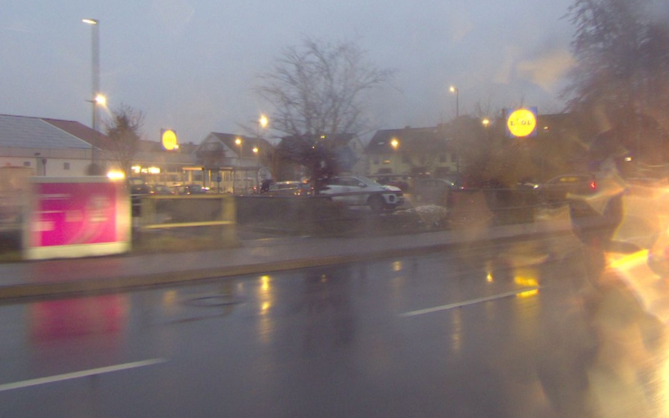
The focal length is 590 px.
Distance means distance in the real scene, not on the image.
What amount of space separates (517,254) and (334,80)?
927 cm

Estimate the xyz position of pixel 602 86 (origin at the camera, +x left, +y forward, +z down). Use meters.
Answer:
(-20.74, 47.78, -9.27)

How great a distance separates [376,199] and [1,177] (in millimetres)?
15837

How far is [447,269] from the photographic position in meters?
18.3

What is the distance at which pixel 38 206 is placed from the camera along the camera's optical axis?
10.00 metres

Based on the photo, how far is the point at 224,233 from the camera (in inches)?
483

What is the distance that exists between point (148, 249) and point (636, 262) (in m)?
8.59

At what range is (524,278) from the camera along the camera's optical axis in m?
8.63

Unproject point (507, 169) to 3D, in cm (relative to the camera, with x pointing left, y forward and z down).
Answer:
(-1011, 3604, -229)

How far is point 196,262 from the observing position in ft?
31.1

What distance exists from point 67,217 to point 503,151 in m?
29.8

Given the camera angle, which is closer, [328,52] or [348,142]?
[348,142]

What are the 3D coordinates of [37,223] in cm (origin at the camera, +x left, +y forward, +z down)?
(524, 1002, 26)

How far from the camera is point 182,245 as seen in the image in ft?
37.3

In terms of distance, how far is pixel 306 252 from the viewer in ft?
36.1

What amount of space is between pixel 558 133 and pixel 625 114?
18.3 ft

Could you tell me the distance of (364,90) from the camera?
23.2 metres

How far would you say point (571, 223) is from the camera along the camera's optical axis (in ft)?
62.0

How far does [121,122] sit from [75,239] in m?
26.1

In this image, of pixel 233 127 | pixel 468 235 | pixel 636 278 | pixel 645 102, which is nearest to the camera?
pixel 636 278

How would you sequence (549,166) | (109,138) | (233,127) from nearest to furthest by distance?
(233,127), (109,138), (549,166)

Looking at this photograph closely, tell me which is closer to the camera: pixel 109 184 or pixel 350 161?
pixel 109 184

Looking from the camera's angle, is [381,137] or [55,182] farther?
[381,137]
